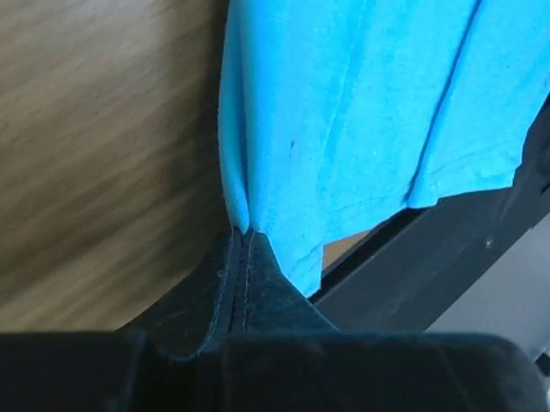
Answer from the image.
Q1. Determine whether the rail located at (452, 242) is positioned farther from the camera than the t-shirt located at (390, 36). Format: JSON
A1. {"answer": true}

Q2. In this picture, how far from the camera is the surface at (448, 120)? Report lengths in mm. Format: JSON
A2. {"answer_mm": 238}

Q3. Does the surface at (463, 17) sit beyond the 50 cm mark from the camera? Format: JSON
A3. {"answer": false}

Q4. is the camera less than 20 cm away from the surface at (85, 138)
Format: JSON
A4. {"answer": true}

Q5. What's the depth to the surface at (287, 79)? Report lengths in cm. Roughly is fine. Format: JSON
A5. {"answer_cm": 15}

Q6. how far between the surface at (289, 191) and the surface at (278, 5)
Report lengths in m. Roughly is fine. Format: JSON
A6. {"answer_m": 0.07}

